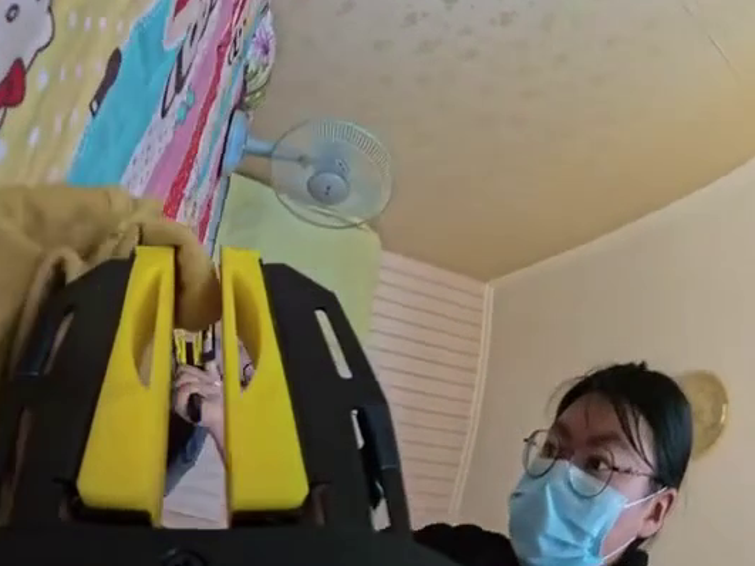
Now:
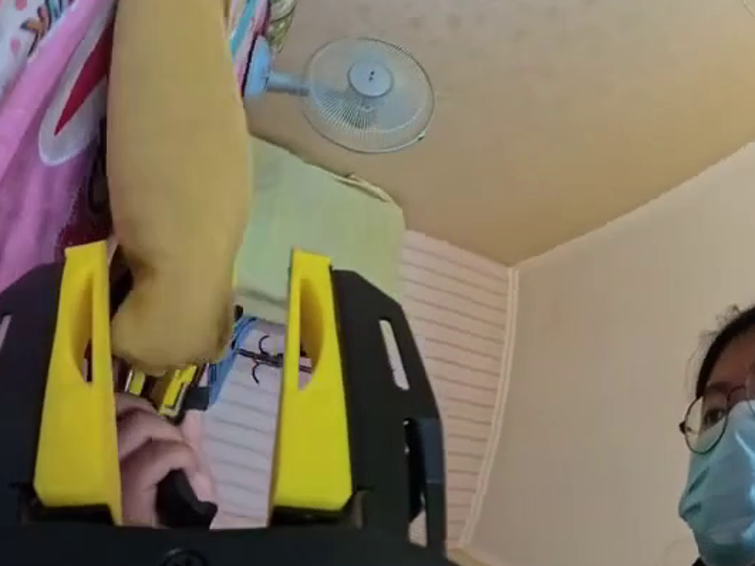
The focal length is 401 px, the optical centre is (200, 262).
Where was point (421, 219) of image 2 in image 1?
[398, 241]
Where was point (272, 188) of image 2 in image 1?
[254, 224]
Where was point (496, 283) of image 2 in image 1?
[472, 299]
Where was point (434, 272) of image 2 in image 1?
[411, 290]
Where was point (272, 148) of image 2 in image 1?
[252, 182]
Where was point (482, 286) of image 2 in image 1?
[458, 301]
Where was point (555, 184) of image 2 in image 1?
[525, 213]
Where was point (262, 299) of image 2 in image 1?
hidden
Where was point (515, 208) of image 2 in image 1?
[487, 233]
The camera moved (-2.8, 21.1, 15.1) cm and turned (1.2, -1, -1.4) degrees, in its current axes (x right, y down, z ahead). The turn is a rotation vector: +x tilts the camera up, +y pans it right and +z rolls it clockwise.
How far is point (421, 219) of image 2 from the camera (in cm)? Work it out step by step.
In image 1: (398, 241)
Lens distortion: too large to triangulate
Depth by eye ≈ 223.4 cm
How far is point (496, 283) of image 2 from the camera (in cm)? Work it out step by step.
In image 1: (472, 299)
Lens distortion: too large to triangulate
Depth by eye ≈ 230.6 cm
